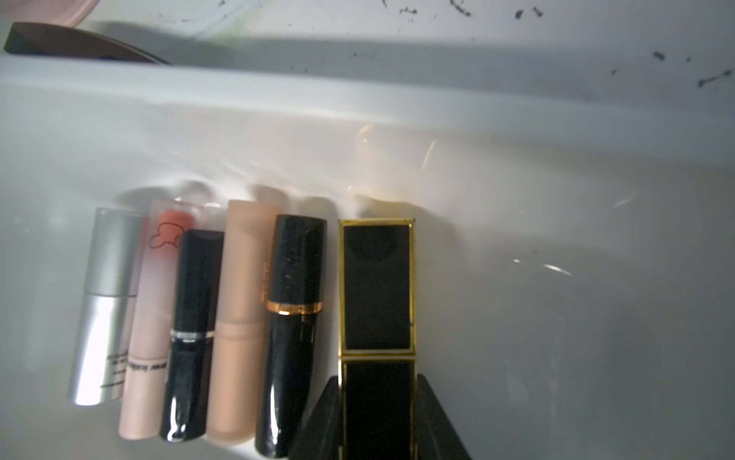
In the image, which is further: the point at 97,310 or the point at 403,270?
the point at 97,310

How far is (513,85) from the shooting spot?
3.81 inches

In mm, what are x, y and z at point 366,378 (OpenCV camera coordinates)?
(-1, 39, 78)

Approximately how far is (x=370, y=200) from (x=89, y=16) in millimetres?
192

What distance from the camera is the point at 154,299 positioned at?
3.95 inches

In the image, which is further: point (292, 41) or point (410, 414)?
point (292, 41)

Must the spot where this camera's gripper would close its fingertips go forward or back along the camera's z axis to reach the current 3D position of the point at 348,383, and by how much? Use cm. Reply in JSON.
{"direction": "back", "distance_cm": 1.8}

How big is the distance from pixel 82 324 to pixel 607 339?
195mm

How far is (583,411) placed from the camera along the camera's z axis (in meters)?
0.087

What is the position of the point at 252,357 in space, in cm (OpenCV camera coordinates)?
(-4.0, 3.8, 8.7)

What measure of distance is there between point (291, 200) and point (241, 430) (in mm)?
75

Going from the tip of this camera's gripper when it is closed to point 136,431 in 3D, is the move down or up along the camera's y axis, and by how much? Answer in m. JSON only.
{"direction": "down", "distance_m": 0.019}

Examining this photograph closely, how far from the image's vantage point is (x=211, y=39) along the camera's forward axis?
0.125m

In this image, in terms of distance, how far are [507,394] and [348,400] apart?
5.8cm

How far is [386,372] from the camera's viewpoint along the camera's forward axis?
7.8 centimetres

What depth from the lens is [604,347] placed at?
86 millimetres

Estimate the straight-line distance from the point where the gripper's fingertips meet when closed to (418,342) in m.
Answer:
0.023

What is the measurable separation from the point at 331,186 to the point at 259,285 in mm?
41

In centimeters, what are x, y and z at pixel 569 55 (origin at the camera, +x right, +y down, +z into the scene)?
(7.2, -6.2, 9.4)

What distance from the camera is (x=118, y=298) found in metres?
0.104

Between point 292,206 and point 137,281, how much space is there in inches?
2.89

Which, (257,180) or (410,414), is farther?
(257,180)

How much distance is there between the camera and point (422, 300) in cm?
9.9

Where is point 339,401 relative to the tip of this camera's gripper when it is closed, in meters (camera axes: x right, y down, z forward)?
(-0.010, -0.003, -0.015)

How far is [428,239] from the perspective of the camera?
3.80 inches
